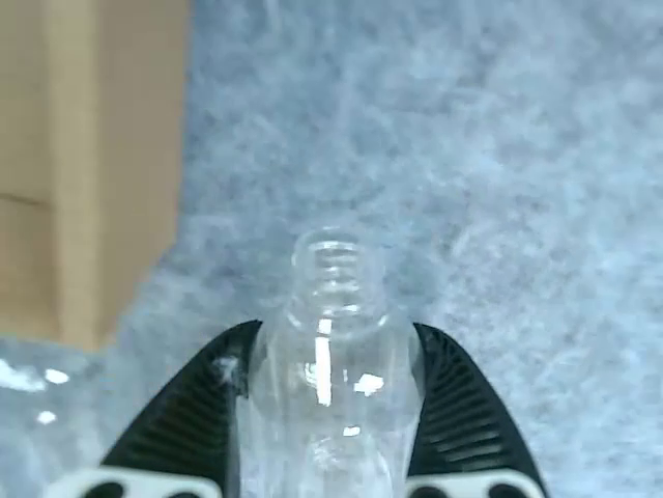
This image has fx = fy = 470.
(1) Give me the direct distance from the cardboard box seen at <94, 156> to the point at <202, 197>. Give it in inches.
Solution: about 1.9in
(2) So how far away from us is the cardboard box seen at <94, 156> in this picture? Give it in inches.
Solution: about 2.4in
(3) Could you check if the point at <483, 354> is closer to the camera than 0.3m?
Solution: yep
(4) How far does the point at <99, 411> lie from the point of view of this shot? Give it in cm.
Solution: about 15.2cm
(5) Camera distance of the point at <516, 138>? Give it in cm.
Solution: about 9.7cm
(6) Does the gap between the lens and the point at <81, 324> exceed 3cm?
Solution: yep
